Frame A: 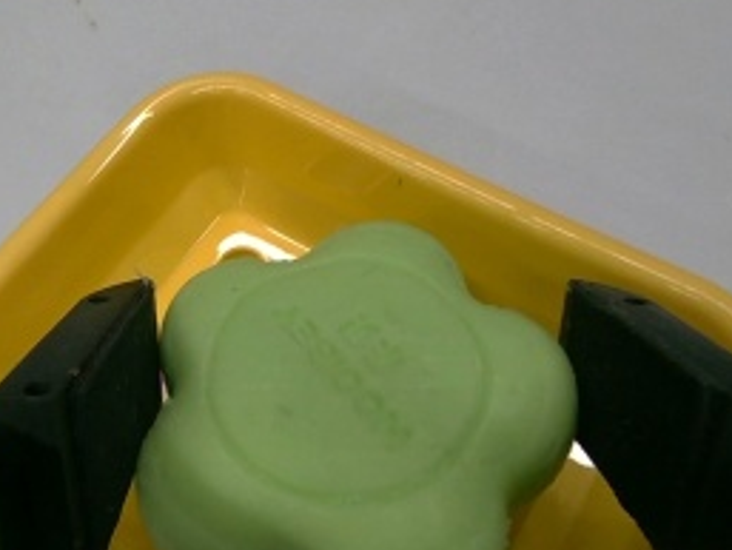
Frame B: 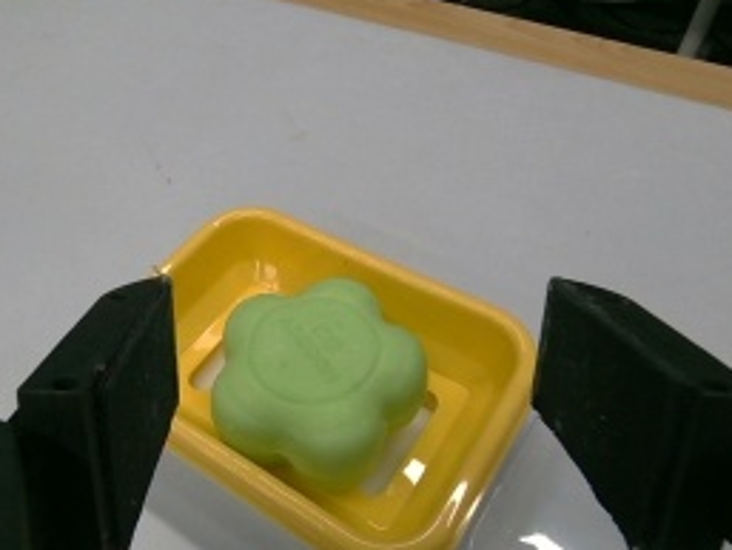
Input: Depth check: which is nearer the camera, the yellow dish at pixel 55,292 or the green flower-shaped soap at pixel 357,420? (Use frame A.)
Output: the green flower-shaped soap
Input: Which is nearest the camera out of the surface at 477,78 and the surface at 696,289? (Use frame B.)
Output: the surface at 696,289
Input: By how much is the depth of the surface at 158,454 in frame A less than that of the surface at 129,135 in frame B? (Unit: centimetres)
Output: 25.7 cm
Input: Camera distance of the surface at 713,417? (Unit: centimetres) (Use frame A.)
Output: 7.0 cm
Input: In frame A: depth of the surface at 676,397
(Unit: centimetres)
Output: 7.4 cm
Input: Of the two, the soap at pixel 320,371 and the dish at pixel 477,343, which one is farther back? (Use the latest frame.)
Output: the dish
